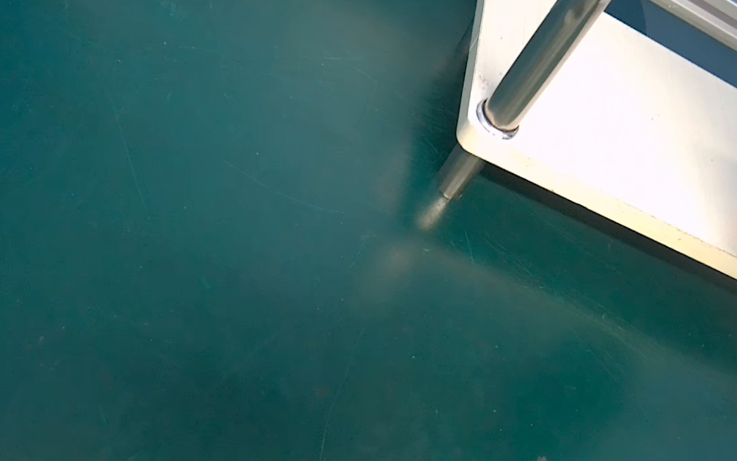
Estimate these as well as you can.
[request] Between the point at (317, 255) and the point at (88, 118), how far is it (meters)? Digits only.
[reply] 0.155
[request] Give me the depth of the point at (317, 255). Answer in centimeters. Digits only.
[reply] 28.3
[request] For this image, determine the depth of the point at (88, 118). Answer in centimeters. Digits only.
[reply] 27.7
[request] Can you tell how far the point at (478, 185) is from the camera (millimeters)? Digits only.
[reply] 360
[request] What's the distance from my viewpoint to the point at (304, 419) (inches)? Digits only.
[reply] 9.1
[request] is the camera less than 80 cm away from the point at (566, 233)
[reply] Yes.
